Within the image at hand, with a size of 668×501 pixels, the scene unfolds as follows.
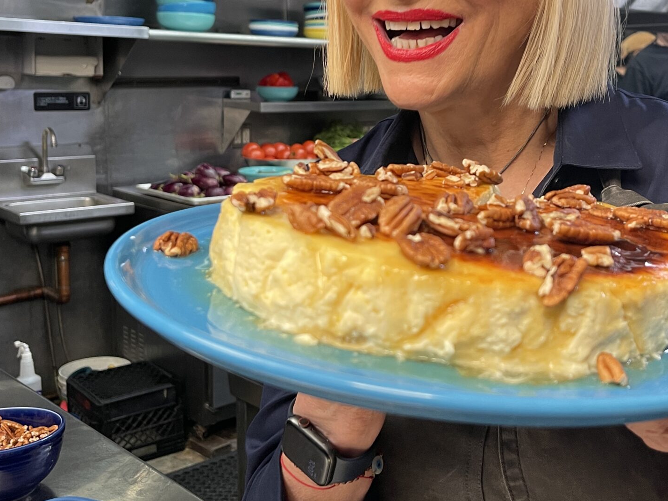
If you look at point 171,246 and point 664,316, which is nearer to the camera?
point 664,316

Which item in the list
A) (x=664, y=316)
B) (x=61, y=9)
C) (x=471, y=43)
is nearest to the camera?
(x=664, y=316)

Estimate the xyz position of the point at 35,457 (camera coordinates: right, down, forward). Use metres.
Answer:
(-0.50, 0.34, 1.48)

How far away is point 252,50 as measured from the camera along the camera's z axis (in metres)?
5.89

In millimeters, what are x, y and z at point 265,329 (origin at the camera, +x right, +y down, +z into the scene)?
(-65, 76, 812)

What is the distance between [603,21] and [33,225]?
13.2ft

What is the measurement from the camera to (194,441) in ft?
16.6

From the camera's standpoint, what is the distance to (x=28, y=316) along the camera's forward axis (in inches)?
215

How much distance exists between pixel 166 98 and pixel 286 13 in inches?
45.2

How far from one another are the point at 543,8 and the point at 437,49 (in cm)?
22

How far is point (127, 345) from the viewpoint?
565cm

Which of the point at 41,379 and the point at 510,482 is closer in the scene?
the point at 510,482

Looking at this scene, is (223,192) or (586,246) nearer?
(586,246)

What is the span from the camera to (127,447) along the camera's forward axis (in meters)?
4.68

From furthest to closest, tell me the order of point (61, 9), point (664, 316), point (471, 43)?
point (61, 9)
point (471, 43)
point (664, 316)

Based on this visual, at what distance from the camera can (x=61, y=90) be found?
5.21m

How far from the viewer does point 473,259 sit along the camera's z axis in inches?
31.4

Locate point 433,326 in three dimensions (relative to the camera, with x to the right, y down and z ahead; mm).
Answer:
(95, 71, 771)

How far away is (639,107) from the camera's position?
1.34 m

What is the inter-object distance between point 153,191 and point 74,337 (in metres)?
1.18

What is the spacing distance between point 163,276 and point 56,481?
82 centimetres

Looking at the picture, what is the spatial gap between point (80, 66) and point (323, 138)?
1.79 metres

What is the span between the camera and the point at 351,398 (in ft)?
2.07
